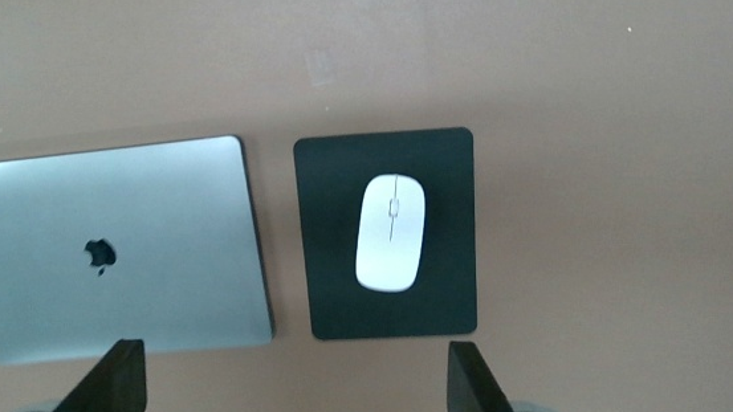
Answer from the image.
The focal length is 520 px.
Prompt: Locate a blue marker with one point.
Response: Not found

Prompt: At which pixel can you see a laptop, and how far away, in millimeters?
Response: [101, 245], 492 millimeters

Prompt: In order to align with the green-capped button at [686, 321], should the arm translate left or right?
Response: Not found

